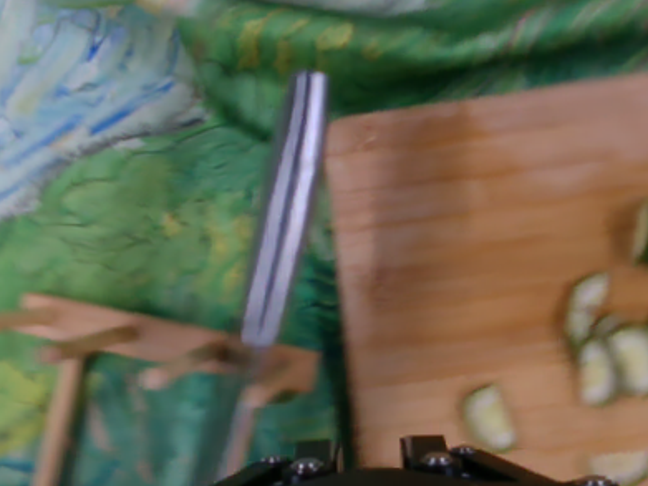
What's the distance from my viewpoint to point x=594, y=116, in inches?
14.8 in.
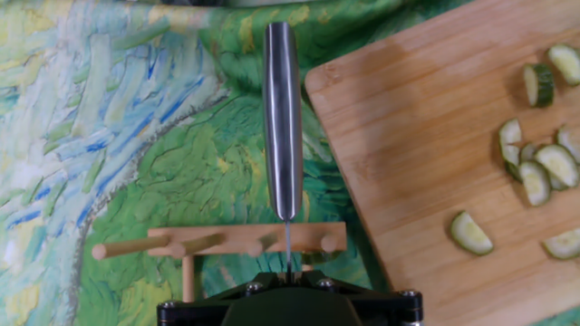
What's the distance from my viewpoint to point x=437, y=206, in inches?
12.2 in.
